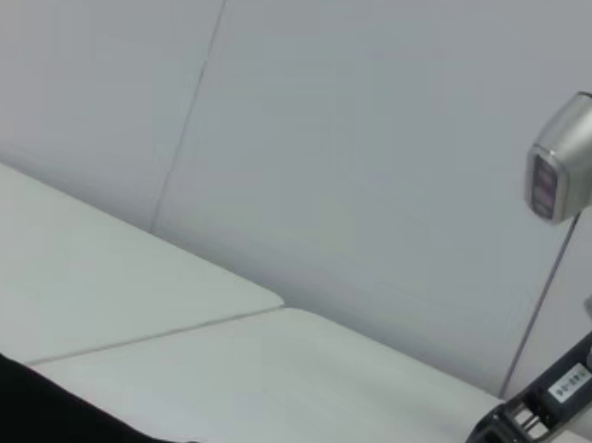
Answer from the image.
How much is the distance from the surface at (x=438, y=141) to the surface at (x=199, y=26)?
Answer: 24.8 centimeters.
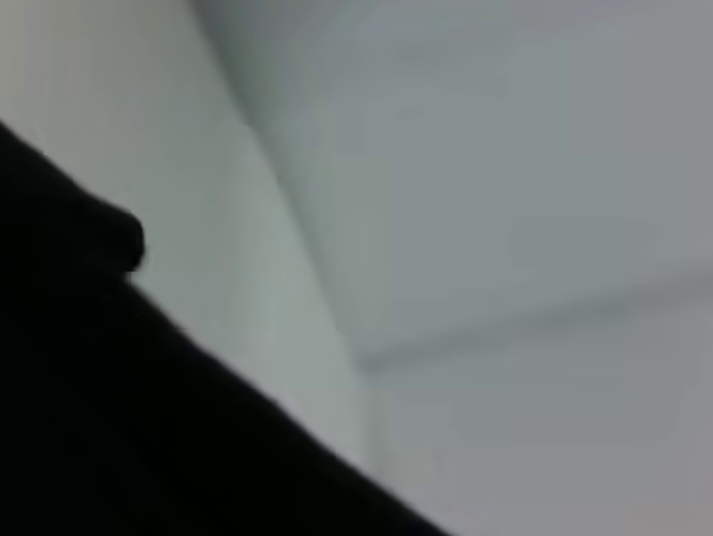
How much is the distance from the surface at (x=405, y=347) to the surface at (x=622, y=491)?
Answer: 25.6 centimeters.
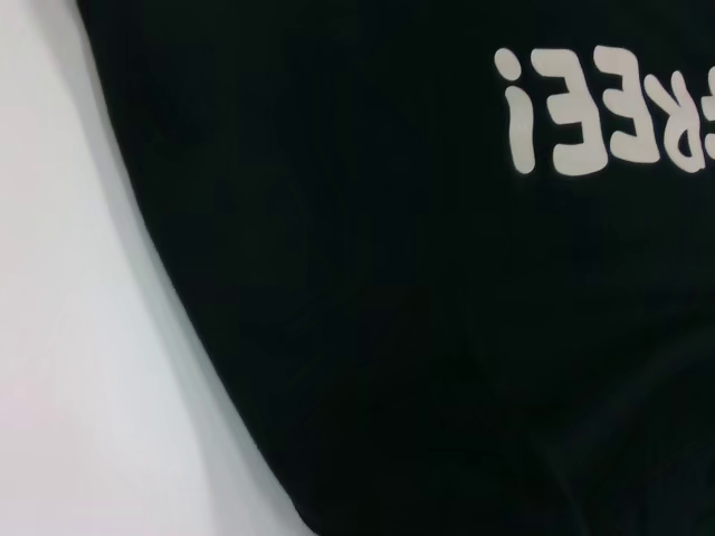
How much is the distance from the surface at (x=249, y=31) to the surface at (x=263, y=273)?
Answer: 7.2 centimeters.
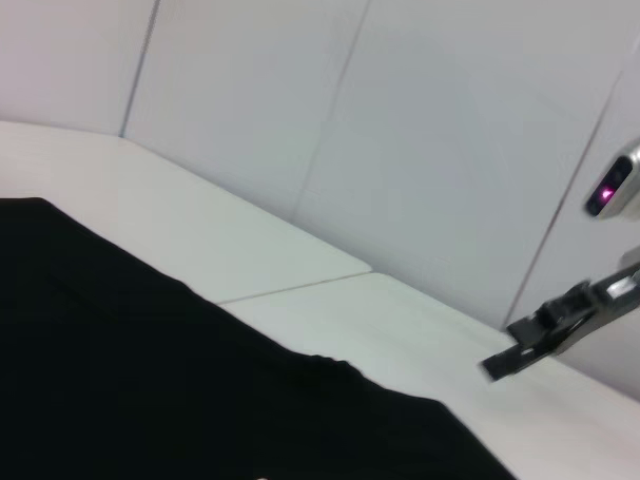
How much is the distance from the surface at (x=89, y=421) to the surface at (x=535, y=178)?
Answer: 65.8 centimeters.
